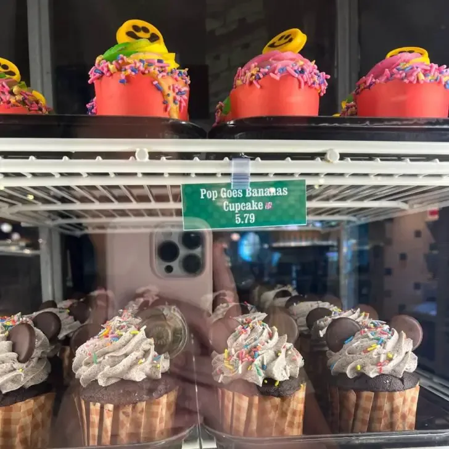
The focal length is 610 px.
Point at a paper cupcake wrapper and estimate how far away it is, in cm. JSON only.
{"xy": [127, 420], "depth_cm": 48.7}
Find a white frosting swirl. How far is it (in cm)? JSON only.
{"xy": [119, 354], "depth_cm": 50.7}
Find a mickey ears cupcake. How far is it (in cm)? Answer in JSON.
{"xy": [374, 374], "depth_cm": 51.6}
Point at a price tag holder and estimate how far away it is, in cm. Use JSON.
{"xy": [244, 205], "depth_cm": 45.3}
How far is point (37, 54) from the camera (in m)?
0.670
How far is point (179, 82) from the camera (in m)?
0.497
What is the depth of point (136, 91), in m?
0.476
